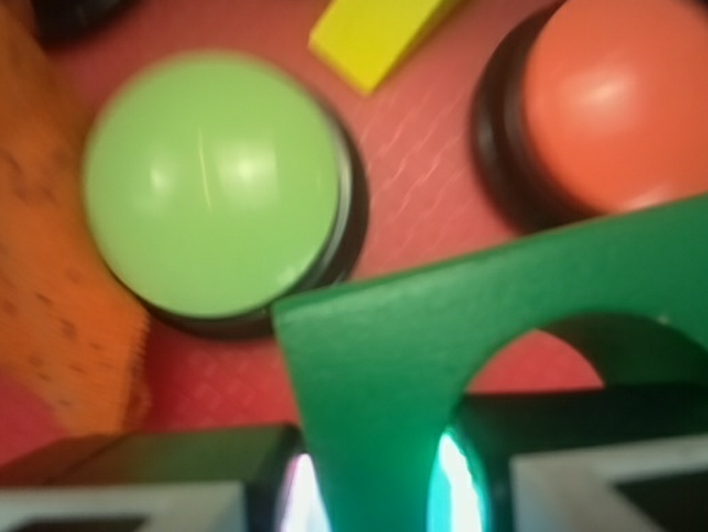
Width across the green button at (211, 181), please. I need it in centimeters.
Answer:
Approximately 7.0 centimeters.
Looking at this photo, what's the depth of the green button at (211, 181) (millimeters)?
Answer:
Roughly 116 millimeters from the viewpoint.
